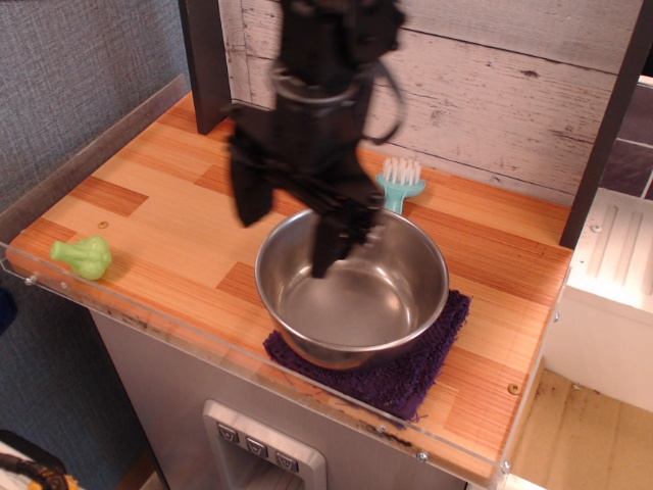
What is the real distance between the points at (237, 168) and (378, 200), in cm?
8.6
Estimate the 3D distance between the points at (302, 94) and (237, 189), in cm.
9.4
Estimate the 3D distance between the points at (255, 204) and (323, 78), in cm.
11.4
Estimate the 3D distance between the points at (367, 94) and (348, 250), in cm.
8.9
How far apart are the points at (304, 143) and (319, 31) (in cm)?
5.8
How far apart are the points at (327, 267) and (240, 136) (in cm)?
8.5
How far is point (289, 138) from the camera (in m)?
0.302
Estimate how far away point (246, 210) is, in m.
0.358
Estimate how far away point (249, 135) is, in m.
0.337
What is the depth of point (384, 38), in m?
0.272
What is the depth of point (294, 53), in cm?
27.1
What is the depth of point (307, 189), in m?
0.324
